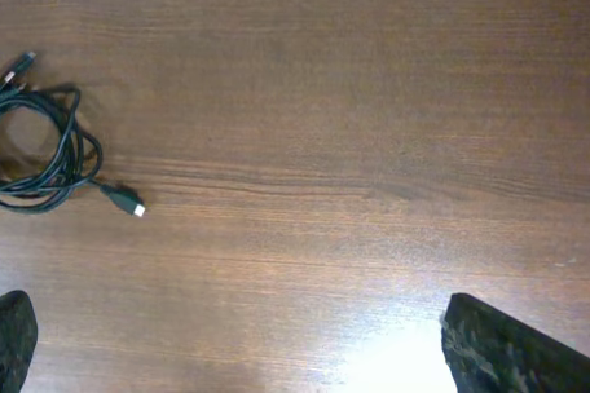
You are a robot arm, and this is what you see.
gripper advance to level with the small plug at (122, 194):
31.9 centimetres.
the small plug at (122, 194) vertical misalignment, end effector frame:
Down by 14.8 centimetres.
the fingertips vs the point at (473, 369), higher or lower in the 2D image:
Higher.
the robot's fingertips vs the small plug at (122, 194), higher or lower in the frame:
Lower.
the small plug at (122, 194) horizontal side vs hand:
Left.
